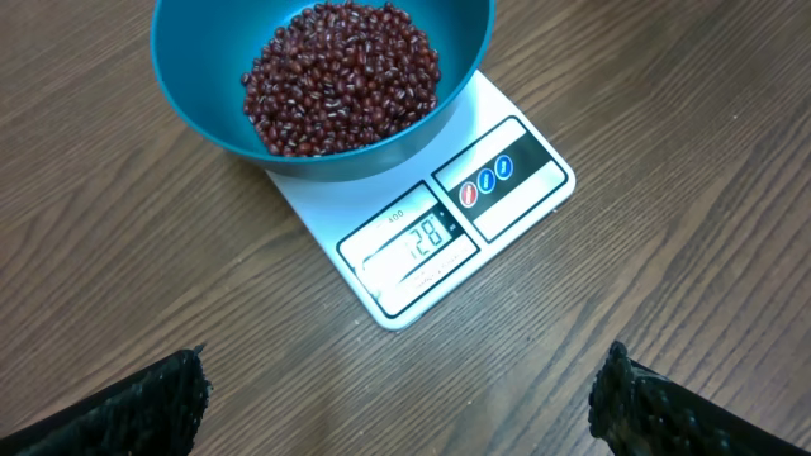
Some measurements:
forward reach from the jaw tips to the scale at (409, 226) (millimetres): 153
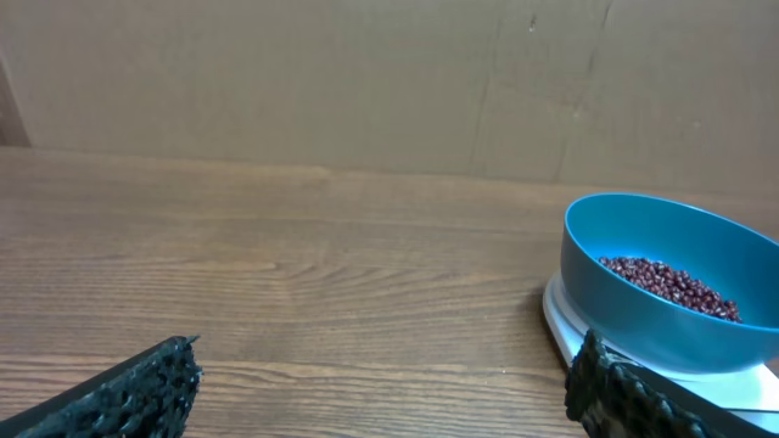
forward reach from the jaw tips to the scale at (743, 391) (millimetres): 124
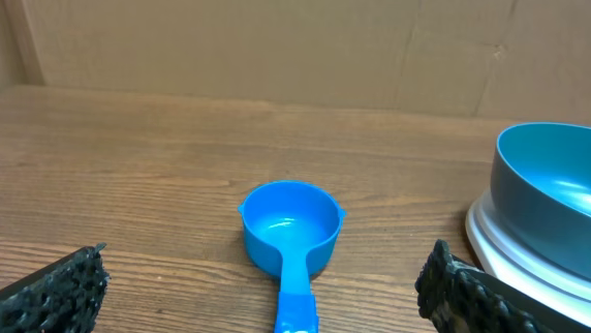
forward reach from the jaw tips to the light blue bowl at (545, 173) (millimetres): 223
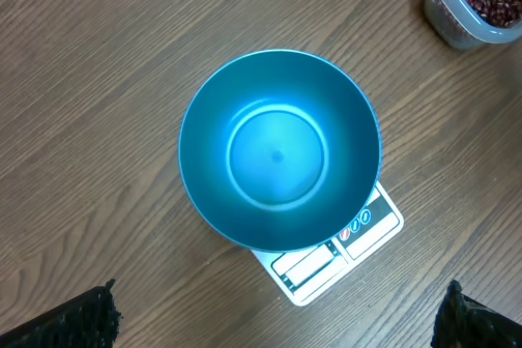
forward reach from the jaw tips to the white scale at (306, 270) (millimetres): 214
